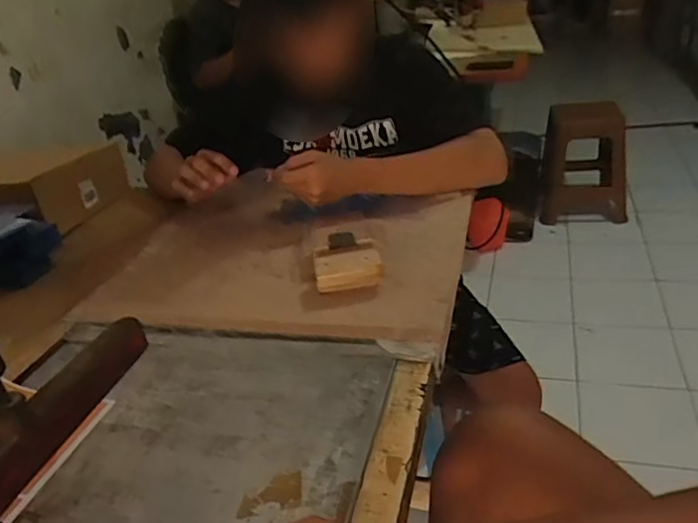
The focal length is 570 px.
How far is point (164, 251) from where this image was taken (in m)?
0.853

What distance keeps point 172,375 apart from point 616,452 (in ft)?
5.143

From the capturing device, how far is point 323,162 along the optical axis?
0.815m

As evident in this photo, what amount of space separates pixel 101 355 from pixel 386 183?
21.94 inches

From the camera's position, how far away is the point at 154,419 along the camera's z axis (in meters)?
0.548

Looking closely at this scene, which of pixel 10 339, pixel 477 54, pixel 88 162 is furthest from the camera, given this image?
pixel 477 54

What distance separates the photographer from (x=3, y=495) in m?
0.353

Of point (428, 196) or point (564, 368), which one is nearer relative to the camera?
point (428, 196)

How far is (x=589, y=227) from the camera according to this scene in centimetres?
268.4

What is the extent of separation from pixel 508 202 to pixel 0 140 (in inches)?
79.91

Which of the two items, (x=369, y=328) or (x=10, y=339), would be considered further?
(x=10, y=339)

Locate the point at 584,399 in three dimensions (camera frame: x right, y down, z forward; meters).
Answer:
(0.738, 0.432, 1.796)

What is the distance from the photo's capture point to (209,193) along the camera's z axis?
85.5cm

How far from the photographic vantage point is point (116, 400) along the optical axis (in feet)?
1.899

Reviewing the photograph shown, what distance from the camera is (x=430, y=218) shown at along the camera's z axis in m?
0.850

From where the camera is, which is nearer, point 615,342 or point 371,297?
point 371,297

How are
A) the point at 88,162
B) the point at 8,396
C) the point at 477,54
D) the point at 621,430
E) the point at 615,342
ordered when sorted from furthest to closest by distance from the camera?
the point at 477,54
the point at 615,342
the point at 621,430
the point at 88,162
the point at 8,396

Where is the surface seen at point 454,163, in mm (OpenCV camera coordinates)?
(166, -154, 899)

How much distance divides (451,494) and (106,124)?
2.345 meters

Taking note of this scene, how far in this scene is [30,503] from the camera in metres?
0.476

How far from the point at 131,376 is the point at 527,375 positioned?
755mm

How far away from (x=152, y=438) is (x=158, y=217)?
1.790 ft

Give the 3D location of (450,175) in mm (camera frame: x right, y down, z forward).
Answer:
(162, -137, 908)
